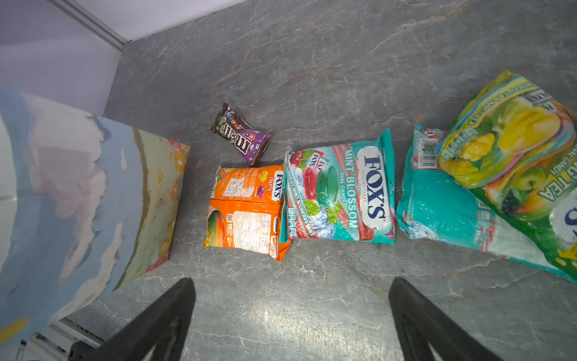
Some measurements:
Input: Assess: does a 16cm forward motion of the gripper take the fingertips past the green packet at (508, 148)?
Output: Yep
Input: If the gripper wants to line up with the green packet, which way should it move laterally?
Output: Right
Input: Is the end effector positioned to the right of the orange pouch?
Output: Yep
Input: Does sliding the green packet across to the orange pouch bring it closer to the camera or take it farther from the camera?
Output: Farther
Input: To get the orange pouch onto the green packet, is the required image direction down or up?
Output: Up
